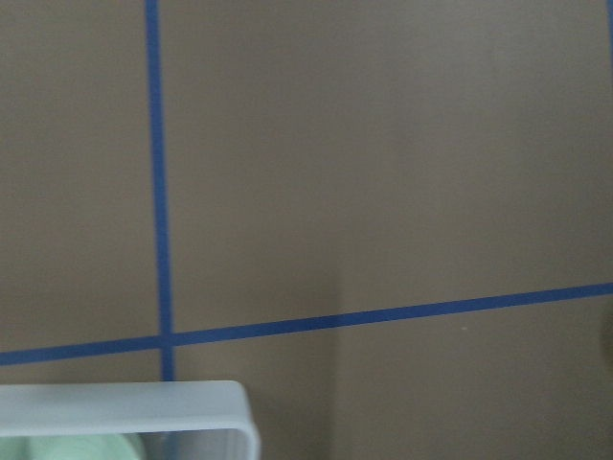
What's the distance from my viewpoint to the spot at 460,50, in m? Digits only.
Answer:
0.370
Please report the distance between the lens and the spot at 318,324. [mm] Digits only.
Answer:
351
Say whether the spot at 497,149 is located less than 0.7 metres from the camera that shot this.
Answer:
Yep.
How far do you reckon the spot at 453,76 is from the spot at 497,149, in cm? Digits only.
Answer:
7.2
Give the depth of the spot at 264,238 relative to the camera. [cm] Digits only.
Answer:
34.6
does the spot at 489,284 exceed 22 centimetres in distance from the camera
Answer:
Yep.
